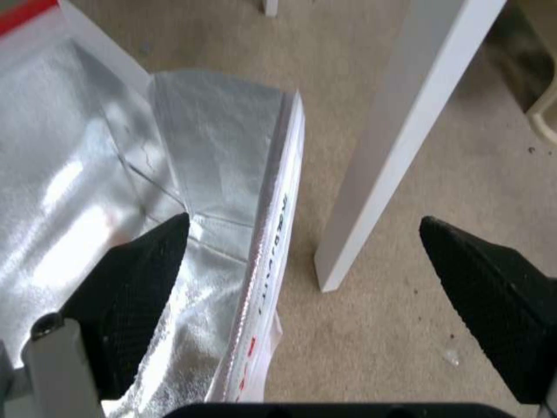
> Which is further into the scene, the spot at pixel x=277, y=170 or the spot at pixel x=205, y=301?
That would be the spot at pixel x=205, y=301.
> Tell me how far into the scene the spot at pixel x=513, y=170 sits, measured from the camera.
Its depth is about 53.5 centimeters.
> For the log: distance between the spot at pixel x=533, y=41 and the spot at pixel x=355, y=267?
It's about 67.4 centimeters.
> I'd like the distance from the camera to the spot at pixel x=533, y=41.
It's 68.3 centimeters away.
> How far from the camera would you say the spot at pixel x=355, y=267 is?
43.0 centimeters, roughly.
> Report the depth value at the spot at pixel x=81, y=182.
Its depth is about 30.4 centimeters.
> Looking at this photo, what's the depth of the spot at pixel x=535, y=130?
It's 58.8 centimeters away.
